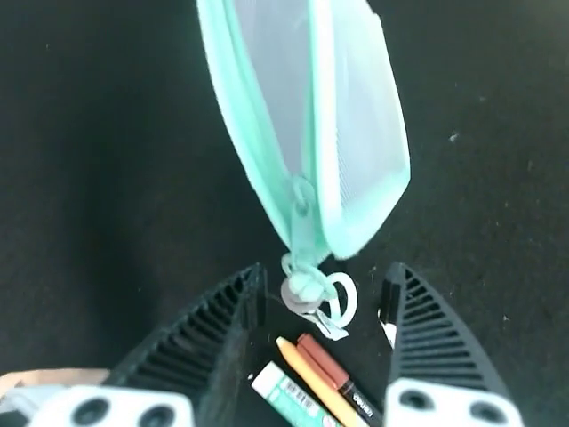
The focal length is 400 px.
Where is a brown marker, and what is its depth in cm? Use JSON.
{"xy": [315, 355], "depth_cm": 26.2}
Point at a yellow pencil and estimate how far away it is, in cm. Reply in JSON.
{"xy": [331, 398], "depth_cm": 25.0}
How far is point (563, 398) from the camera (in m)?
0.26
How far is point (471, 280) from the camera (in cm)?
28.7
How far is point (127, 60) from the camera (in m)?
0.37
